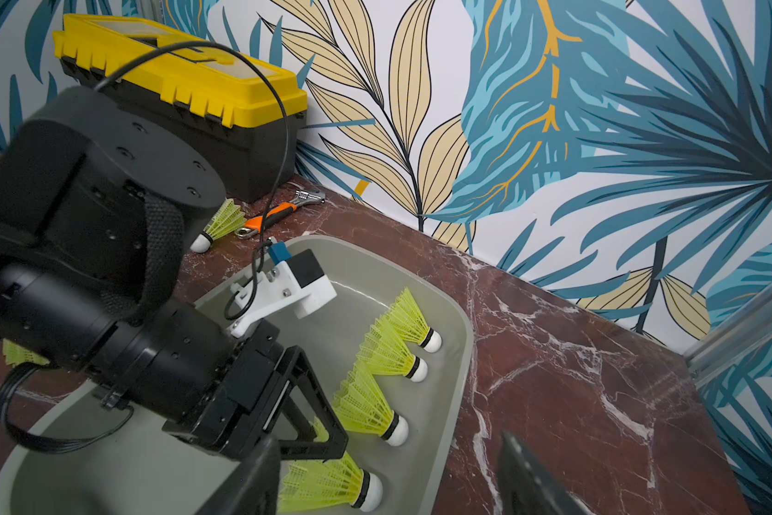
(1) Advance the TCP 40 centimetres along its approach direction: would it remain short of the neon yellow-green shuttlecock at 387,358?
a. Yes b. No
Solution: b
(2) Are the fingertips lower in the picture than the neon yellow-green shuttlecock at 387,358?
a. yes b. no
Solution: a
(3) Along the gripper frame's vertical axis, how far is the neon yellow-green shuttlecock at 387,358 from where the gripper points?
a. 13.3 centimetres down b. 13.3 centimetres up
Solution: a
